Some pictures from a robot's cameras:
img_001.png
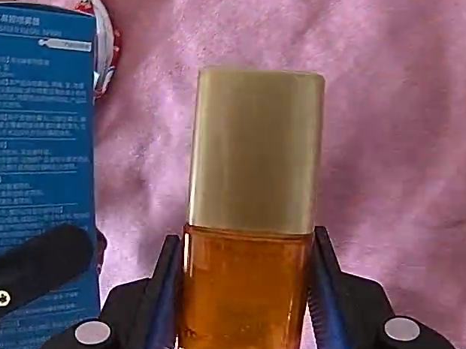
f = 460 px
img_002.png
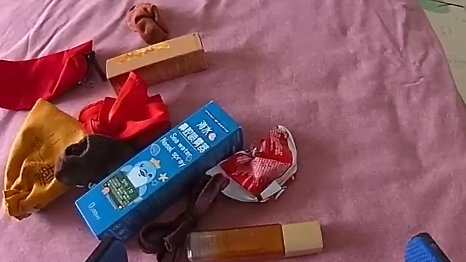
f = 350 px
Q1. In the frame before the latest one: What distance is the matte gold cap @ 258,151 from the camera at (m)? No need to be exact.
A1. 0.10 m from the camera.

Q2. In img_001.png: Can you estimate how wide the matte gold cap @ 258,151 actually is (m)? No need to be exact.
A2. 0.03 m or so.

